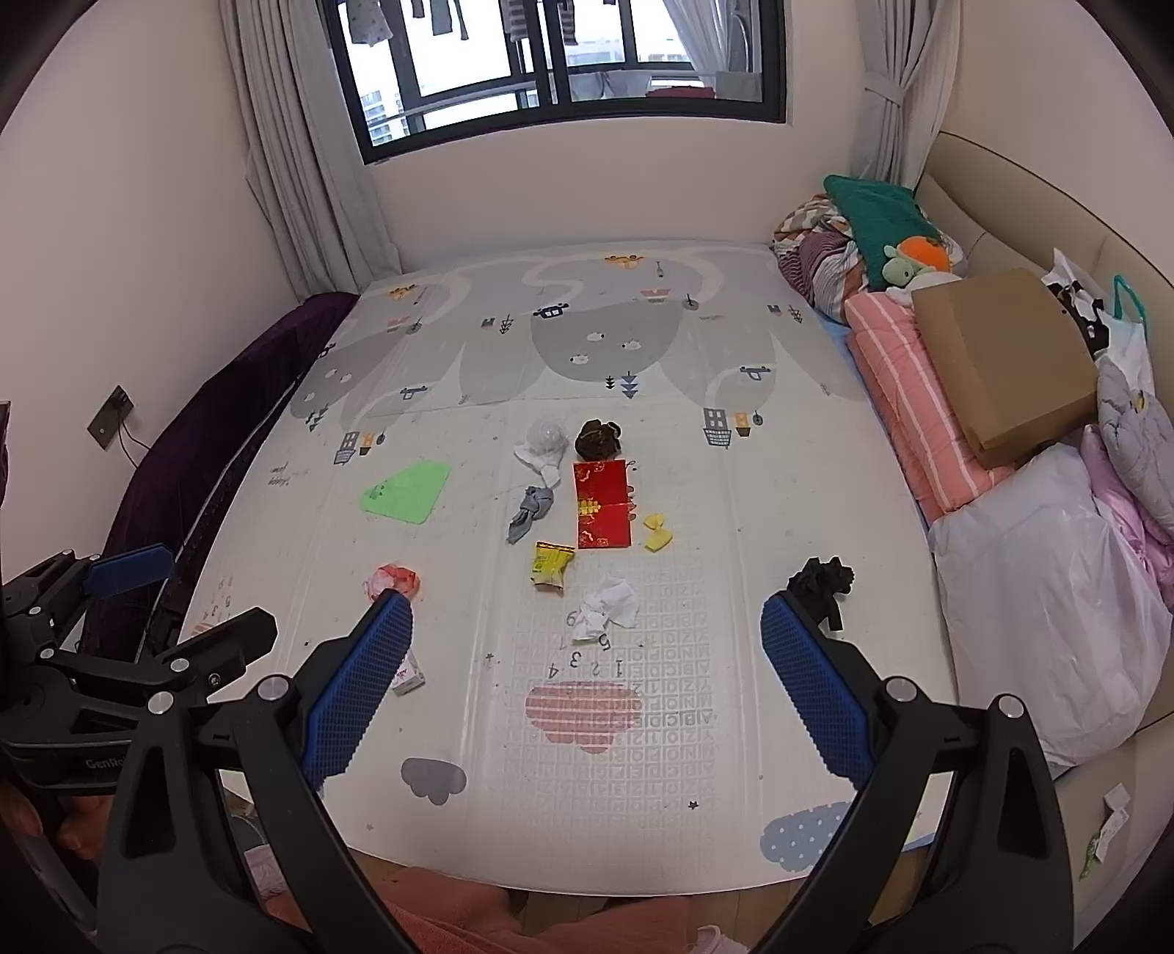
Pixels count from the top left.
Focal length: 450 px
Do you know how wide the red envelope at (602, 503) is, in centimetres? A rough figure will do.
9 centimetres or so.
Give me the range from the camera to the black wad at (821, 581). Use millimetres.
Somewhere near 593 millimetres.
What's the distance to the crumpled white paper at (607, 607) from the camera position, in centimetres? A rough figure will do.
About 67 centimetres.
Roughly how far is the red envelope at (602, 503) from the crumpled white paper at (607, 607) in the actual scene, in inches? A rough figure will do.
Straight line: 7 inches.
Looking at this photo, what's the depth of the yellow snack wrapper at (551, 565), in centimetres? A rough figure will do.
That's 70 centimetres.
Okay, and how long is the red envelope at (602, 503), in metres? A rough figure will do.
Around 0.15 metres, longest side.
